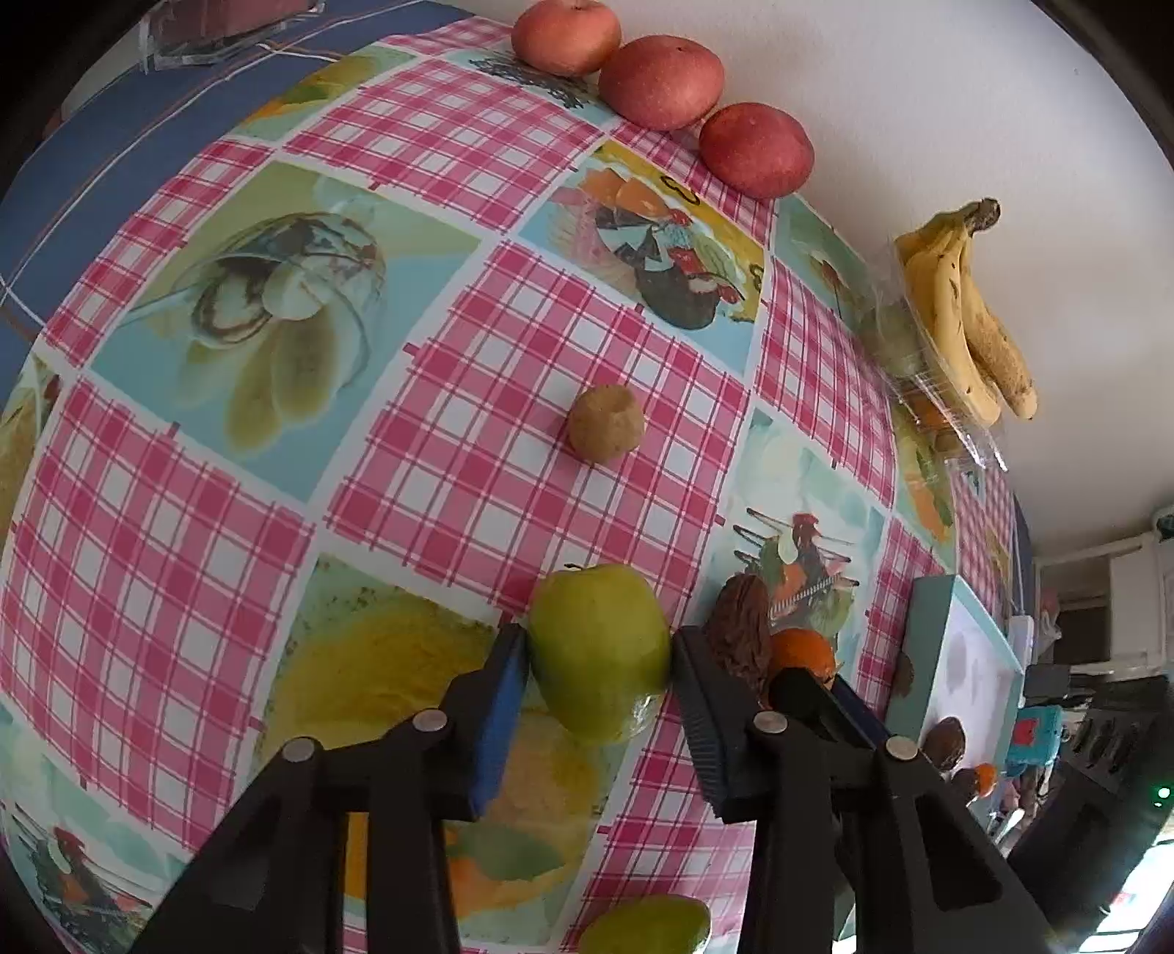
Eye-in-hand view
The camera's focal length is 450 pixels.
The distance of the dark wrinkled fruit at <735, 627> from the green fruit at <596, 624> is about 2 inches.
Measured from the camera, the green fruit at <596, 624> is 4 inches away.
For the small brown fruit at <605, 422>, the width is 1 inch.
